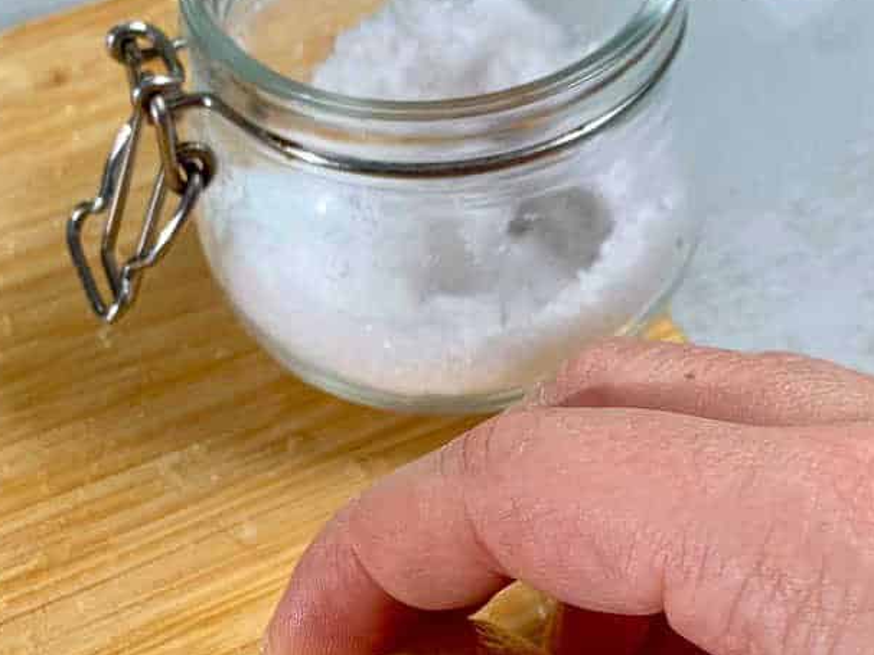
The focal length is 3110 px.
Q: Can u tell how long the metal wire clasp seen at [170, 172] is
a. 9.5 centimetres
b. 4.7 centimetres
c. 6.7 centimetres
A: b
Q: If you stretched a string from the metal wire clasp seen at [170, 172] straight to the jar rim seen at [447, 108], how long would it be?
a. 5.5 centimetres
b. 3.2 centimetres
A: a
Q: please estimate depth for the metal wire clasp seen at [170, 172]
a. 79.0 centimetres
b. 50.2 centimetres
A: b
Q: From where this photo was taken, how far away is the glass jar seen at [452, 175]?
a. 48.2 centimetres
b. 148.4 centimetres
c. 84.5 centimetres
A: a
